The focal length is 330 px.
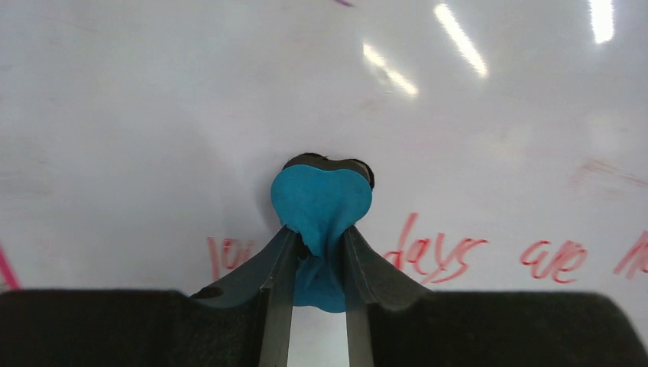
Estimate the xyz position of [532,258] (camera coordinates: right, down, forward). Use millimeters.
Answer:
(106, 37, 167)

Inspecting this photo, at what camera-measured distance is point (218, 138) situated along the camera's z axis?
128mm

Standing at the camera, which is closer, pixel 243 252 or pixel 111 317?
pixel 111 317

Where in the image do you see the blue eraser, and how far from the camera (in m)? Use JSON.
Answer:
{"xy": [322, 202], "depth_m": 0.122}

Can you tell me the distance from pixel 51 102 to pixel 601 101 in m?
0.208

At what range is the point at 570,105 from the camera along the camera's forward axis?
0.127 metres

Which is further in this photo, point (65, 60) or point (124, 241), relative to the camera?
point (124, 241)

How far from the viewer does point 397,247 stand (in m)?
0.158

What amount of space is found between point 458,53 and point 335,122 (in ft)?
0.164

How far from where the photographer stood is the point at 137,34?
0.109 metres

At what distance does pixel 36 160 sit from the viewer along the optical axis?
0.131 m

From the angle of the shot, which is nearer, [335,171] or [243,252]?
[335,171]

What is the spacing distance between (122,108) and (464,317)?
133 millimetres

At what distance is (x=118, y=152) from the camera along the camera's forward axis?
13.0cm

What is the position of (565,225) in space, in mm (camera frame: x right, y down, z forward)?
(116, 19, 157)

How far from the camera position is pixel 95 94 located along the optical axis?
119mm

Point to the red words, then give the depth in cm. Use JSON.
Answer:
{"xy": [435, 256], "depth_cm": 16.2}

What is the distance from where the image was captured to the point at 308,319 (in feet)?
0.584

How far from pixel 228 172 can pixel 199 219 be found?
2.8 centimetres
